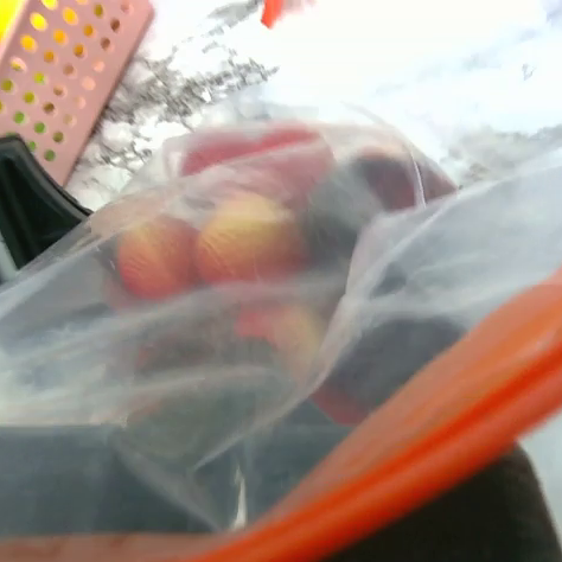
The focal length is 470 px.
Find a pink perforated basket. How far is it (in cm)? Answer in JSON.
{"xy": [63, 56], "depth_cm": 31.0}
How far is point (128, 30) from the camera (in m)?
0.335
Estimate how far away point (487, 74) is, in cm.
21.1
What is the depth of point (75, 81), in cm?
32.4
